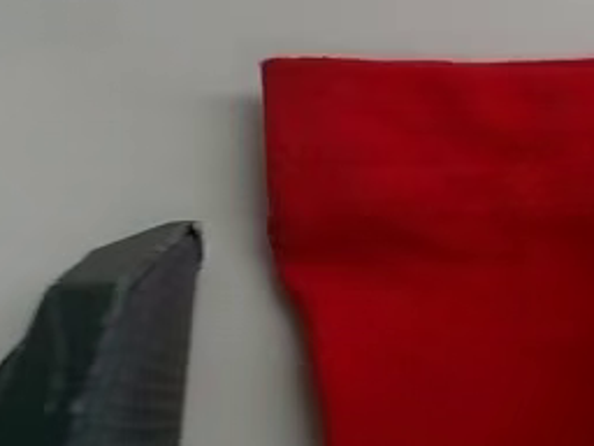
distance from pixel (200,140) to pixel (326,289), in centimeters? approximately 2.5 centimeters
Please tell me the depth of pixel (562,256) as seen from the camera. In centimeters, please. approximately 10.0 centimeters
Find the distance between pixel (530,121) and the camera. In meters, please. approximately 0.104 meters
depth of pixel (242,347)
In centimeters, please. approximately 9.9 centimeters
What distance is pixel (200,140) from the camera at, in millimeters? approximately 111 millimeters
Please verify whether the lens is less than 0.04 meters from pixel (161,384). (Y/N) N
